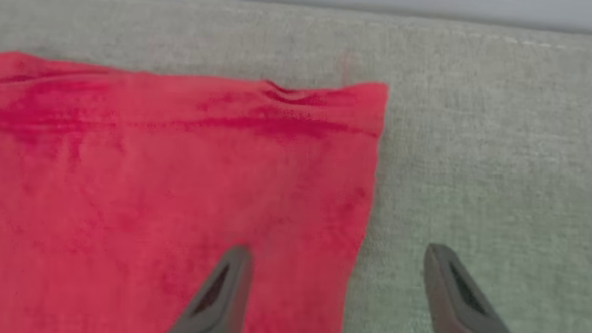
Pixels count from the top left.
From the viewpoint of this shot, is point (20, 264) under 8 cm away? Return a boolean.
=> false
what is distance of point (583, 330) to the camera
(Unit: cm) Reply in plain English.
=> Maybe 12.8 cm.
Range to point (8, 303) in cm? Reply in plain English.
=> 16.8 cm, roughly.
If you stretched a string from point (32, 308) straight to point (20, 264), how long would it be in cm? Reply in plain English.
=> Straight line: 1.8 cm.
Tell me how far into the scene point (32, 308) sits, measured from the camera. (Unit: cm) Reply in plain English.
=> Estimated at 16.7 cm.
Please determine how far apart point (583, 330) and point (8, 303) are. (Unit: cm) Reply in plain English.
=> They're about 20.9 cm apart.
